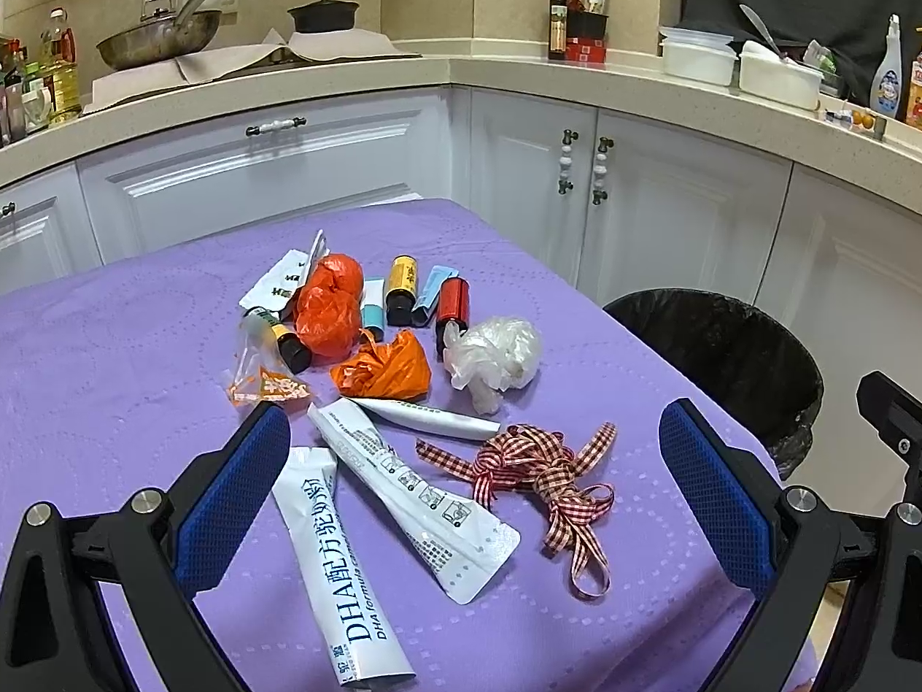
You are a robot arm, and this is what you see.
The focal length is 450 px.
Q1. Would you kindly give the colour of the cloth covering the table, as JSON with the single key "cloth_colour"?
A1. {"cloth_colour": "purple"}

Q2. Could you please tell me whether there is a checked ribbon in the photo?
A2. Yes, there is.

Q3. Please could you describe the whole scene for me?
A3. A robot's gripper is reaching over a table that holds crumpled plastic bags, small bottles, white sachets and a checked ribbon. Behind it are pale kitchen cabinets under a curved counter with a pan, bottles and containers on it. A bin with a black liner stands beside the table.

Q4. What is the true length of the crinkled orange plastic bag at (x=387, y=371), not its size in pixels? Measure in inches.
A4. ~2.1 inches

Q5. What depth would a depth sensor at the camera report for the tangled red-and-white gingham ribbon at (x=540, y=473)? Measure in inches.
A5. ~7.9 inches

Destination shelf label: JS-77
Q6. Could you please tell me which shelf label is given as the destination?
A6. The destination shelf label is JS-77.

